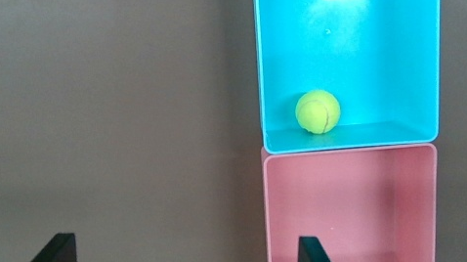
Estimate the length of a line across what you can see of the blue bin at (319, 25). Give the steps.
True size ≈ 24.6 cm
Opposite edges: (256, 29), (438, 19)
Apparent size = √((438 - 256)² + (29 - 19)²) = 182 px
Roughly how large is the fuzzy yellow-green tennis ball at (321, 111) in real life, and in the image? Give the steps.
True size ≈ 6.4 cm
Opposite edges: (295, 111), (339, 111)
Apparent size = 339 - 295 = 44 px
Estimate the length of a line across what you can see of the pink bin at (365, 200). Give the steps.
True size ≈ 25.3 cm
Opposite edges: (268, 245), (434, 238)
Apparent size = √((434 - 268)² + (245 - 238)²) = 166 px
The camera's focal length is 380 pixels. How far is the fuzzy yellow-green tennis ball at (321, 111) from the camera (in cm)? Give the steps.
Distance = focal length · true size / apparent size = 380 · 6.4 / 44 = 55.3 cm
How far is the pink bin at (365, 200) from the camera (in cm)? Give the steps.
Distance = focal length · true size / apparent size = 380 · 25.3 / 166 = 57.9 cm
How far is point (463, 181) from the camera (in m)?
0.631
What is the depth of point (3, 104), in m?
0.602
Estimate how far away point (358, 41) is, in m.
0.598
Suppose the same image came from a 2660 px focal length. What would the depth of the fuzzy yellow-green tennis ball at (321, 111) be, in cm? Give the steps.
Distance = focal length · true size / apparent size = 2660 · 6.4 / 44 = 386.9 cm
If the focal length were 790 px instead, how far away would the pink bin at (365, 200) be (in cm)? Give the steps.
Distance = focal length · true size / apparent size = 790 · 25.3 / 166 = 120.4 cm
